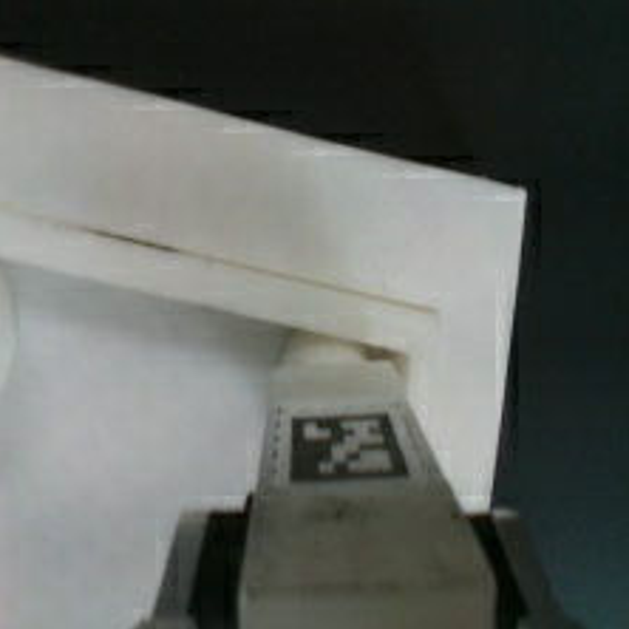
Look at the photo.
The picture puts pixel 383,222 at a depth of 12 centimetres.
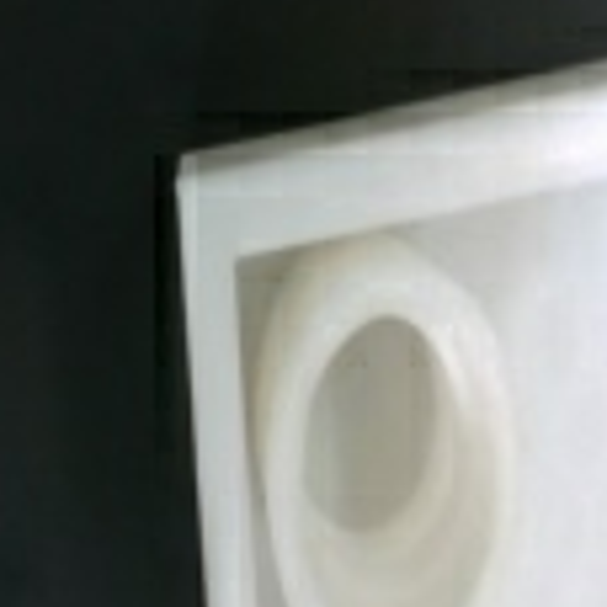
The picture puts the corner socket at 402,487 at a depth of 14 centimetres.
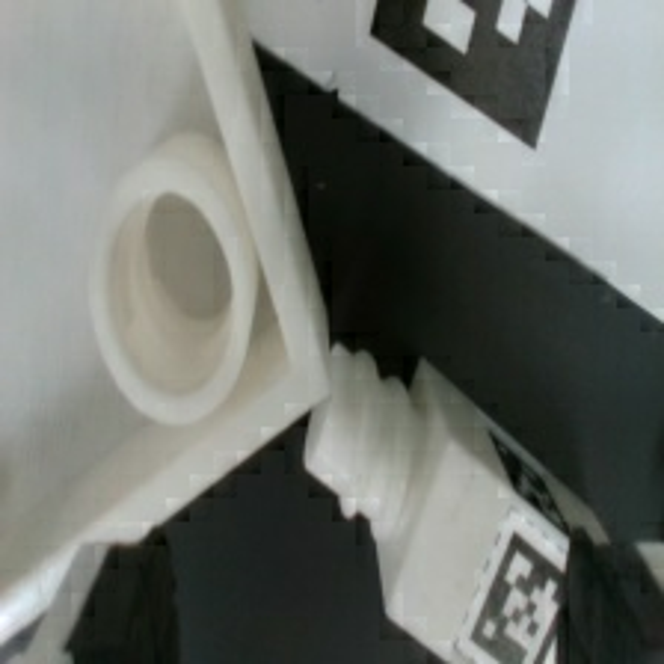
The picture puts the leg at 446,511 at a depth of 11 centimetres.
